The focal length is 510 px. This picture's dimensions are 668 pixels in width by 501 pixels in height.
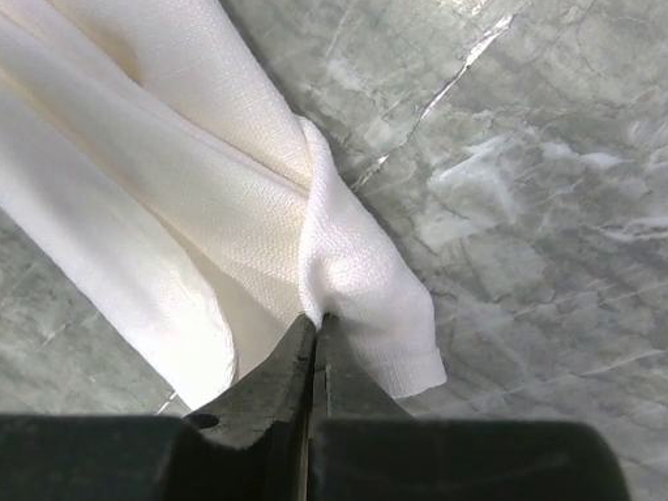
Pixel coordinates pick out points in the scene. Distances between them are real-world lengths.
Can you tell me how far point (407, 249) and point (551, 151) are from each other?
4.6cm

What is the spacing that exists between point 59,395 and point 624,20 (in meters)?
0.233

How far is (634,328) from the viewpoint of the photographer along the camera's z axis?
0.457 ft

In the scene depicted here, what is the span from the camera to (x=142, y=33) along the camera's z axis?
0.142 meters

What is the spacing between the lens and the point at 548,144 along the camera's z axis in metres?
0.131

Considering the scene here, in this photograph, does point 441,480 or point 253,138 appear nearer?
point 441,480

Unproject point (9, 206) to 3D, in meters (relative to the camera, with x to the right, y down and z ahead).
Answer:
(-0.104, -0.014, 0.164)

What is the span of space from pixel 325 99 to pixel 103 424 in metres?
0.123

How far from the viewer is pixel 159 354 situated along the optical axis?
0.172m

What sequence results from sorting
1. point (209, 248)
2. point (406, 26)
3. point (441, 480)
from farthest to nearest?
point (209, 248) > point (406, 26) > point (441, 480)

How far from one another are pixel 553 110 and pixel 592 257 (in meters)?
0.041

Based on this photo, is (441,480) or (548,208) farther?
(548,208)

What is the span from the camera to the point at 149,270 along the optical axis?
0.521ft

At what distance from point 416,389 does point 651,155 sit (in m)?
0.088

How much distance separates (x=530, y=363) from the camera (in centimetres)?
15.1

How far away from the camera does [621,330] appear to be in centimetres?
14.1

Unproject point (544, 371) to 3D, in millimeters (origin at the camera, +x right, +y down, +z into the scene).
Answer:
(62, 36, 150)

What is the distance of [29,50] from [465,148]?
0.410 ft

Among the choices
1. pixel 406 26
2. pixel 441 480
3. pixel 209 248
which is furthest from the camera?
pixel 209 248

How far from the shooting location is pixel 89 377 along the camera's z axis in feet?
0.663

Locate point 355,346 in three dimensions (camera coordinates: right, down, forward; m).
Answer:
(0.006, 0.027, 0.144)

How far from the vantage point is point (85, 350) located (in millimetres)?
198

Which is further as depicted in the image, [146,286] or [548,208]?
[146,286]
